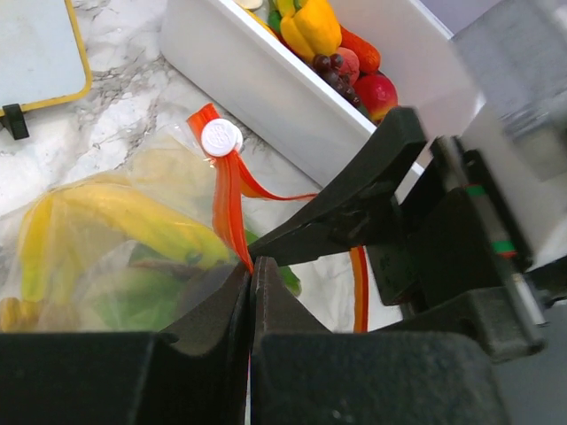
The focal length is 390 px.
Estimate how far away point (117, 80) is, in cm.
43.9
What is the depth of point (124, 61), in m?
0.45
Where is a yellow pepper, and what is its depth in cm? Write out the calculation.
Position in the image: (310, 27)
Edges: (281, 33), (337, 23)
Span in the image = √((337 - 281)² + (33 - 23)²) = 57 px
Physical span ≈ 8.2 cm
Distance = focal length · physical span / span in the image = 390 · 8.2 / 57 = 56.1 cm
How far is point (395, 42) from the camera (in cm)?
60.2
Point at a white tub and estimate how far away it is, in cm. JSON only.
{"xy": [219, 48], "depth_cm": 41.1}
